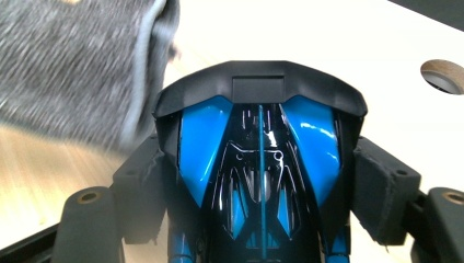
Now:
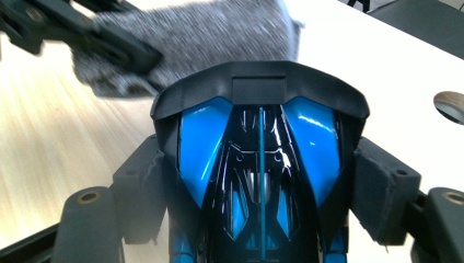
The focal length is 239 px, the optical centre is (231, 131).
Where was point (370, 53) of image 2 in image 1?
[353, 25]
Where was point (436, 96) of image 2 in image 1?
[423, 67]
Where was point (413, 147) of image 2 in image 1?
[400, 121]
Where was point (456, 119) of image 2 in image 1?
[447, 91]
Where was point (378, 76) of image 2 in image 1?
[362, 48]
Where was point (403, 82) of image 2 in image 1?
[388, 54]
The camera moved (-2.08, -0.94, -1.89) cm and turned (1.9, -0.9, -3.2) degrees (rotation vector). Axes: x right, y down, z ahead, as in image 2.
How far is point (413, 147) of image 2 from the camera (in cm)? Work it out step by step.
Same point in image 1: (400, 121)
Lens distortion: small
Without the rotation = (400, 121) rotated by (-1.9, 0.9, 3.2) degrees = (406, 139)
Disparity in y = 139 − 147 = -8 px, too small to triangulate
Depth ≈ 23.3 cm
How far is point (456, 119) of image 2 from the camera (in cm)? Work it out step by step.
Same point in image 1: (447, 91)
Lens distortion: small
Without the rotation = (447, 91) rotated by (-1.9, 0.9, 3.2) degrees = (455, 111)
Disparity in y = 111 − 119 = -8 px, too small to triangulate
Depth ≈ 27.7 cm
